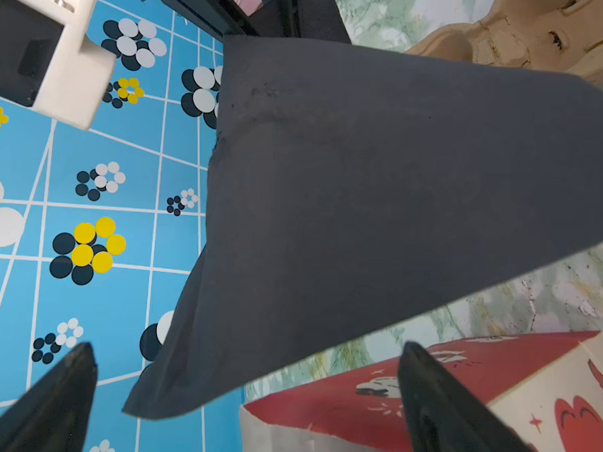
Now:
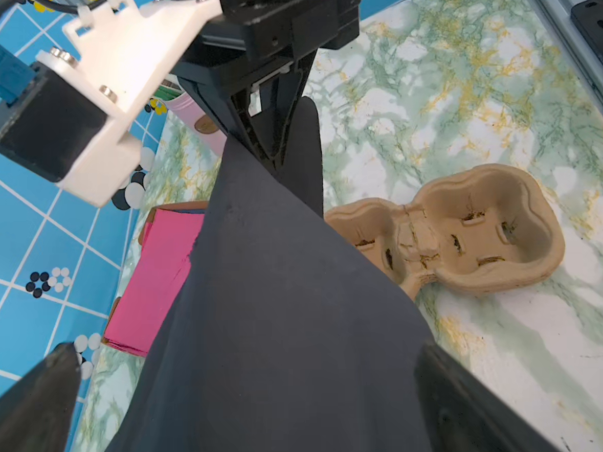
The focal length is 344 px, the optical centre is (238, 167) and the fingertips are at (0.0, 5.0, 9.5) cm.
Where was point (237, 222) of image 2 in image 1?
[268, 97]
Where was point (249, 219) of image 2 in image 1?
[281, 88]
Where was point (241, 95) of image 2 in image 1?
out of view
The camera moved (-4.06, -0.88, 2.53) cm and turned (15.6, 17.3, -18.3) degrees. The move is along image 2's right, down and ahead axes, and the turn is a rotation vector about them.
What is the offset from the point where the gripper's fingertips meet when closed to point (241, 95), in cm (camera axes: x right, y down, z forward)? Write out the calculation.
Same point in image 1: out of view, so can't triangulate
Depth by eye: about 16.5 cm
Right of the camera: about 0.1 cm
Down from the camera: about -3.2 cm
Offset = (right, down, depth) - fingertips = (0.1, -3.2, 16.5) - (0.0, 5.0, 9.5) = (0.1, -8.2, 7.0) cm
Between the fingers? no
